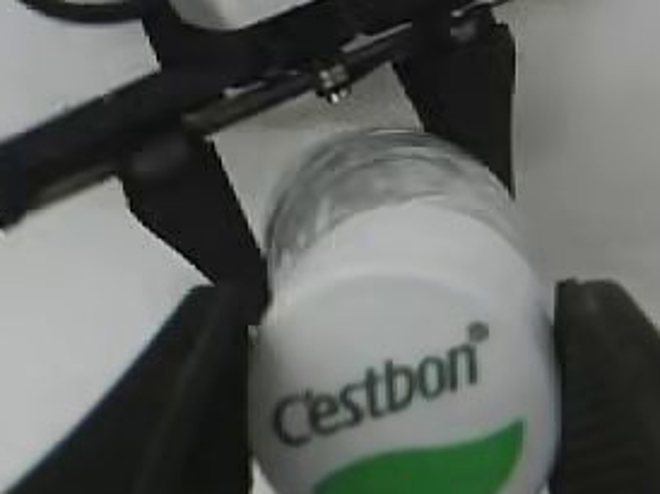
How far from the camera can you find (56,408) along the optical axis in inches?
14.73

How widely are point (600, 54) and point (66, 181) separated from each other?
17.6cm

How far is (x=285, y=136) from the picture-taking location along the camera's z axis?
0.368m

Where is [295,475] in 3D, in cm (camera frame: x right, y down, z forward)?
(-0.3, 2.1, 11.4)

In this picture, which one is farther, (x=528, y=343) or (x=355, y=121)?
(x=355, y=121)

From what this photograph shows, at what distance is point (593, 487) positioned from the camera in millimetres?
100

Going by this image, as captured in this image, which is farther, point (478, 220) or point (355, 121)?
point (355, 121)

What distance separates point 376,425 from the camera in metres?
0.110

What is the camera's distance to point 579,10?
0.370 m

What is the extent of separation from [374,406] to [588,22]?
28.6 cm

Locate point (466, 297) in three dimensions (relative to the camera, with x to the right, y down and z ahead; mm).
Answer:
(12, 4, 105)

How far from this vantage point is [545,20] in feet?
1.214

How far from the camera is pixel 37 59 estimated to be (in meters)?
0.365

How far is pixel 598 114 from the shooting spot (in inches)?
14.65

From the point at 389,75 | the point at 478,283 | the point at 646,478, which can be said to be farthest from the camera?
the point at 389,75

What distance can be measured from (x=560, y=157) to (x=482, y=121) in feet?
0.298

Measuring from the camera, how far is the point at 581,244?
0.375m

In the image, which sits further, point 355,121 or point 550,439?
point 355,121

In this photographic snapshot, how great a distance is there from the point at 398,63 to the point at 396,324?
207mm

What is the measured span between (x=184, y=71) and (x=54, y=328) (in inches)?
5.05

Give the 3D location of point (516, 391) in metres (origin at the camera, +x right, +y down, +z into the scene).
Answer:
(0.017, 0.013, 0.107)

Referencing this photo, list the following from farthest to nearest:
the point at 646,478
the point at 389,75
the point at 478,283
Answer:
the point at 389,75
the point at 478,283
the point at 646,478
